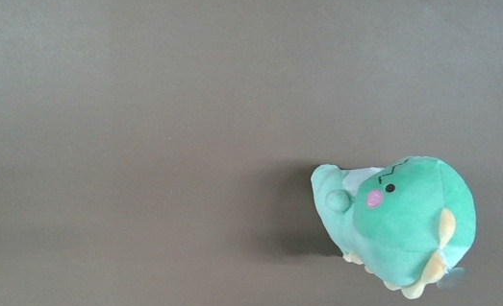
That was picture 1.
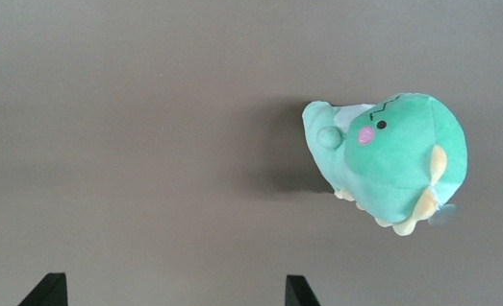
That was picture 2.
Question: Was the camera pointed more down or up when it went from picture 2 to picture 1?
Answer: up

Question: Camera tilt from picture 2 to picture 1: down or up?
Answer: up

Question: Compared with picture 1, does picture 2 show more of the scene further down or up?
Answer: down

